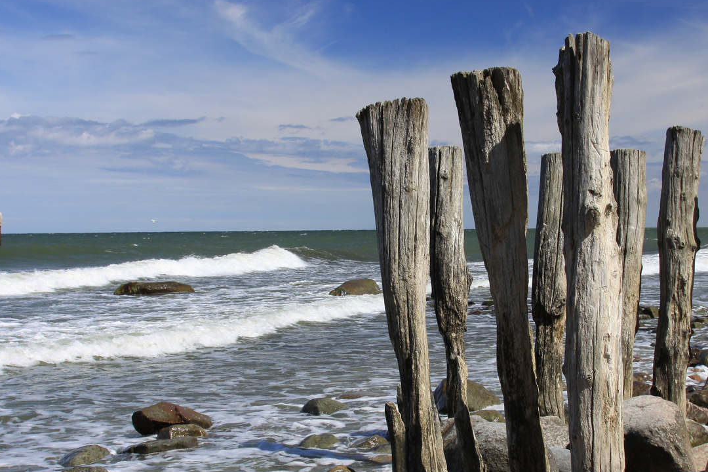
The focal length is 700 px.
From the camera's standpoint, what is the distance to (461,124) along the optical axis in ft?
12.2

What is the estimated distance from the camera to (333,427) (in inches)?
288

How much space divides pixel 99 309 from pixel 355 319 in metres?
6.33

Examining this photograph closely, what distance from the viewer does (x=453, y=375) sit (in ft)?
13.4

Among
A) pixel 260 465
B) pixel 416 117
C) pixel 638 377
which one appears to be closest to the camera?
pixel 416 117

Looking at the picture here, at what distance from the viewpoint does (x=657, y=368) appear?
5655 millimetres

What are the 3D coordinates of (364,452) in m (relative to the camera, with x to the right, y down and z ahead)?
(0.10, 2.01, 6.48)

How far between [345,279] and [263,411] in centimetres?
1925

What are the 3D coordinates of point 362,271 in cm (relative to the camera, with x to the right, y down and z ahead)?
(40, 161, 3207)

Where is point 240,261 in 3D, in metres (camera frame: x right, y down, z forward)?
(-5.44, 1.24, 34.48)

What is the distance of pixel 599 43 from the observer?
3.34 metres

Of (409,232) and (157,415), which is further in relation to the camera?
(157,415)

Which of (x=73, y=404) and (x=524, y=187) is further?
(x=73, y=404)

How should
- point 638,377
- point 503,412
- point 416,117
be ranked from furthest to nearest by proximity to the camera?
point 638,377 > point 503,412 > point 416,117

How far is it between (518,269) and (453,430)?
227 cm

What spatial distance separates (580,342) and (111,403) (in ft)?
22.7

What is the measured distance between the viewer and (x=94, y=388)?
960 cm

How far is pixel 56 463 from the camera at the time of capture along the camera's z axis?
6367 mm

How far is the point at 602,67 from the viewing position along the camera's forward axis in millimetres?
3340

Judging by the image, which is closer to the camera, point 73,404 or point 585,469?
point 585,469

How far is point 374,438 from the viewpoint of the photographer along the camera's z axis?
667 centimetres

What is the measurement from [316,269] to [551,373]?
27.9 metres

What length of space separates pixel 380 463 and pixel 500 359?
9.11ft
